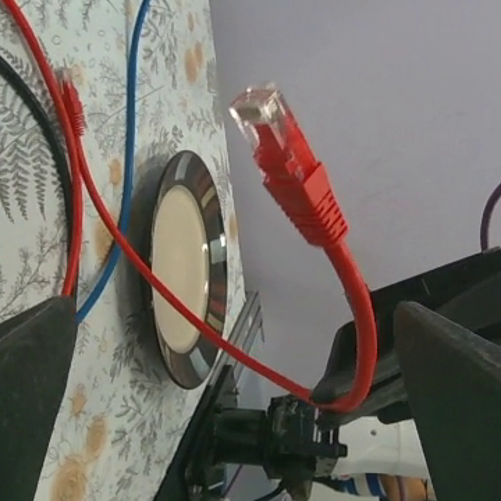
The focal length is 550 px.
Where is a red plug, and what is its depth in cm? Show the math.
Position in the image: (297, 183)
Opposite edges: (265, 183), (313, 154)
Size in the image = √((313 - 265)² + (183 - 154)²) = 56 px
Actual size ≈ 1.2 cm
Depth = focal length × actual size / size in the image = 550 × 1.2 / 56 = 11.8 cm
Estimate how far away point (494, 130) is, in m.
0.708
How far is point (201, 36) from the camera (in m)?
0.653
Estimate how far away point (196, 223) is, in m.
0.578
